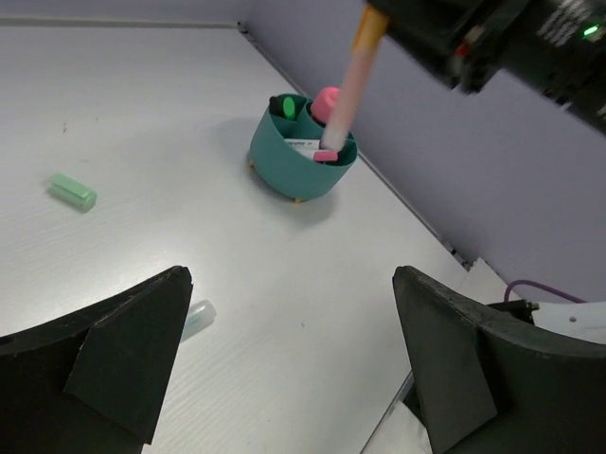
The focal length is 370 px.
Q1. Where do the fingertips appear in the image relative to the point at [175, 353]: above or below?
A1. above

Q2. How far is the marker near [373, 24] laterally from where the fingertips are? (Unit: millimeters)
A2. 55 millimeters to the right

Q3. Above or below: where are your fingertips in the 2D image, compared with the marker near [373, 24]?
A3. below

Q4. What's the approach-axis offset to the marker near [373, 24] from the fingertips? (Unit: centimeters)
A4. approx. 20.2 centimeters

